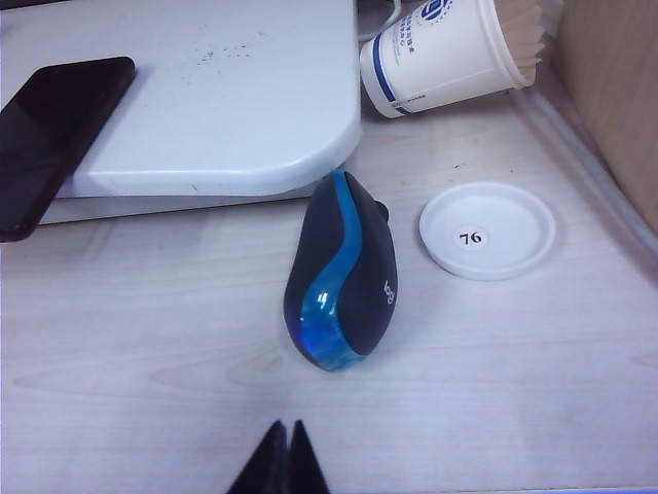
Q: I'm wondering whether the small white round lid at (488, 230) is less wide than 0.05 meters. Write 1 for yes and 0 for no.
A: 0
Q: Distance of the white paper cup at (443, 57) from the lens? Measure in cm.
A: roughly 27.1 centimeters
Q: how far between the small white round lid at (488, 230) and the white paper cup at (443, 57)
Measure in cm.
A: roughly 10.4 centimeters
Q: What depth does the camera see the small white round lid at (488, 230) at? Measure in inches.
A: roughly 9.9 inches
